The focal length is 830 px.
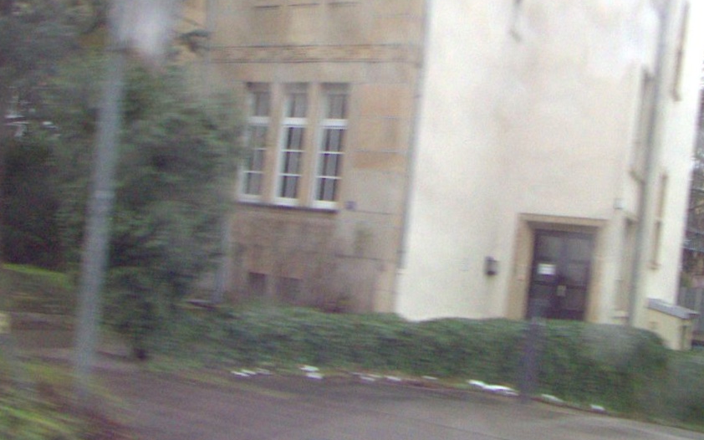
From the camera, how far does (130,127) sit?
878cm

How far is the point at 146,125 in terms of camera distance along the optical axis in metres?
8.14

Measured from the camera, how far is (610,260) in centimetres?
1835

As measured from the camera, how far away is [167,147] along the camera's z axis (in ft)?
28.3

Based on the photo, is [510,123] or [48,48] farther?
[510,123]

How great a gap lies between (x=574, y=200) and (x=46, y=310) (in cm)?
1205

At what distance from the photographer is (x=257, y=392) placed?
794cm

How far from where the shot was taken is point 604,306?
18327mm

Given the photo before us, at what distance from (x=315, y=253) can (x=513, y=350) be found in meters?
3.89

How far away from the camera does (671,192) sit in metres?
22.2

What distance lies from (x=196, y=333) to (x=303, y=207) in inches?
242

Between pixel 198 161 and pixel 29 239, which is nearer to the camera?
pixel 198 161

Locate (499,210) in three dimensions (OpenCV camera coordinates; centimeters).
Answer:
(350, -21, 1940)

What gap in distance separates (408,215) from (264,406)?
7.77 metres

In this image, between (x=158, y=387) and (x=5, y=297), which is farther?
(x=5, y=297)

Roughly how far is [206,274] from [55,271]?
7.17 m

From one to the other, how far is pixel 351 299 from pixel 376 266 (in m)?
0.72

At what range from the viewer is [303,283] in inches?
591

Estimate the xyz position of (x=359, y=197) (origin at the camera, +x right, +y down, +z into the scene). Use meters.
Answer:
(0.15, -0.36, 14.80)

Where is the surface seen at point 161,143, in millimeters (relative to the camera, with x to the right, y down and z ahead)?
(-1909, -730, 8493)

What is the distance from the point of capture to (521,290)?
765 inches

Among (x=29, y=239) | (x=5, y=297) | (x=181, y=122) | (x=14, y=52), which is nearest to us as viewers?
(x=181, y=122)

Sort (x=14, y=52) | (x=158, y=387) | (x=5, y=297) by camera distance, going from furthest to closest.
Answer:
(x=5, y=297) > (x=14, y=52) > (x=158, y=387)
